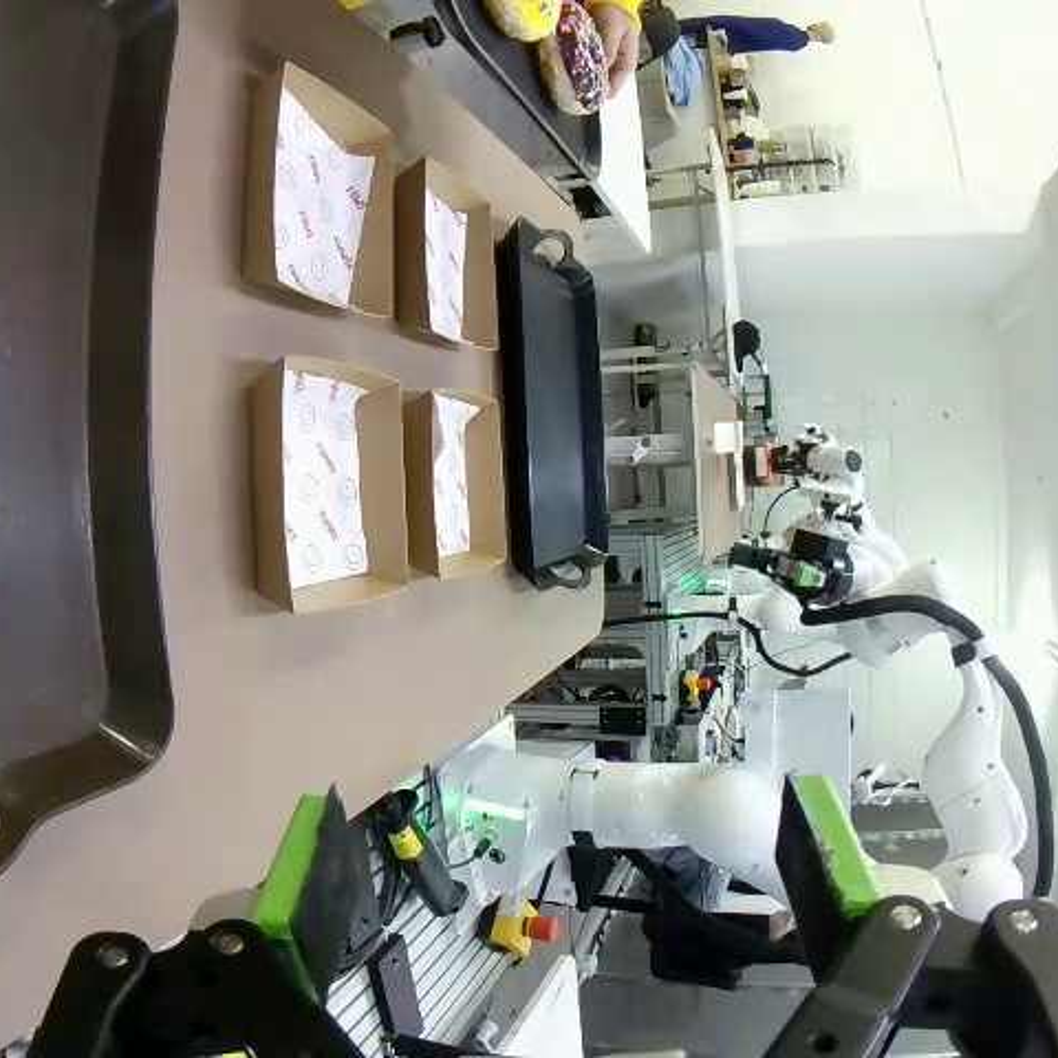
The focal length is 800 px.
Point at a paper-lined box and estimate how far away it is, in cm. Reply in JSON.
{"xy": [327, 419], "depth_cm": 50.0}
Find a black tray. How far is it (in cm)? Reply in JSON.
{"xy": [547, 325], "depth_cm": 90.0}
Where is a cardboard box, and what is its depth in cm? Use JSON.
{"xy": [382, 406], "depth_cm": 54.3}
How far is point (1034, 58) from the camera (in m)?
3.424
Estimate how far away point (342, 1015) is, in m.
0.681
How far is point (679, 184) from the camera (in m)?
4.129
